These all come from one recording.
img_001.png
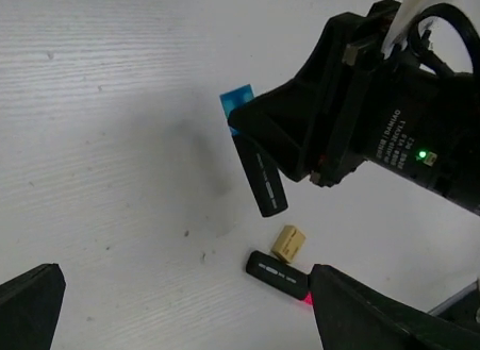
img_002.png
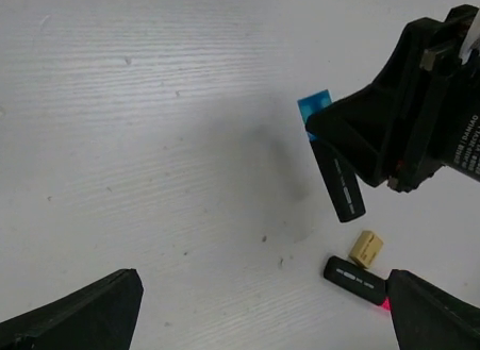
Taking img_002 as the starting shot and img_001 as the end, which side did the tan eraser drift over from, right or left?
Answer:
Right.
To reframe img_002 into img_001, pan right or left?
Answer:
Right.
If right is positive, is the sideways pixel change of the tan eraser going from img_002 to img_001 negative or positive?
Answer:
Negative.
